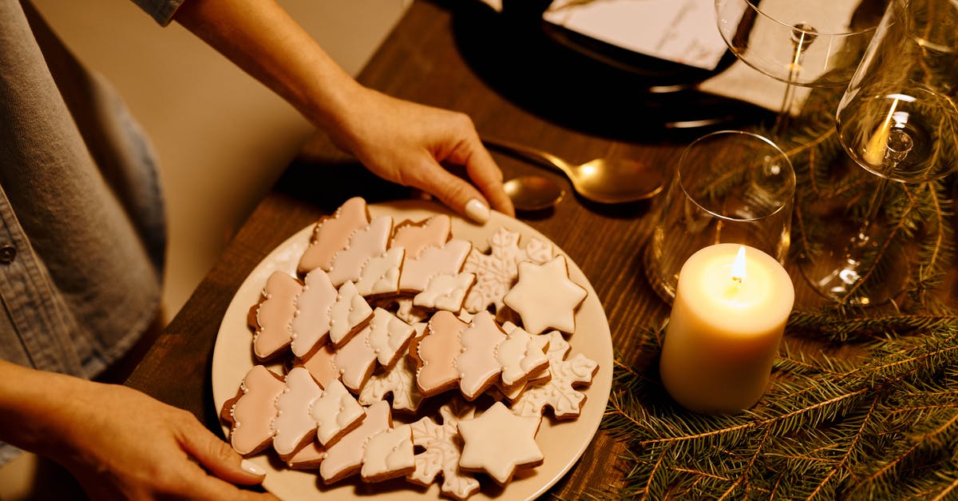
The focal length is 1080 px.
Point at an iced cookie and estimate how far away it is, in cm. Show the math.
Pixel: (295, 413)
Edges: (284, 459), (305, 367)
Size in the image = sqrt((305 - 284)^2 + (459 - 367)^2) = 94 px
Actual size: about 5.7 cm
Depth = focal length * actual size / size in the image = 1080 * 5.7 / 94 = 65.5 cm
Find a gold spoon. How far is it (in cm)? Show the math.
Pixel: (595, 175)
Edges: (483, 140), (661, 190)
Size in the image = sqrt((661 - 483)^2 + (190 - 140)^2) = 185 px
Actual size: about 13.9 cm
Depth = focal length * actual size / size in the image = 1080 * 13.9 / 185 = 81.1 cm
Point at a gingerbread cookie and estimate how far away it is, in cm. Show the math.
Pixel: (500, 268)
Edges: (463, 304), (535, 238)
Size in the image = sqrt((535 - 463)^2 + (304 - 238)^2) = 98 px
Actual size: about 6.5 cm
Depth = focal length * actual size / size in the image = 1080 * 6.5 / 98 = 71.6 cm
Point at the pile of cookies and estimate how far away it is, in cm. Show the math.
Pixel: (410, 353)
Edges: (240, 382), (574, 330)
Size in the image = sqrt((574 - 240)^2 + (382 - 330)^2) = 338 px
Actual size: about 21.0 cm
Depth = focal length * actual size / size in the image = 1080 * 21.0 / 338 = 67.1 cm
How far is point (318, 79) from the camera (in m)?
0.790
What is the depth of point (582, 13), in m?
0.857
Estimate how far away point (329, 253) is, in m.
0.735
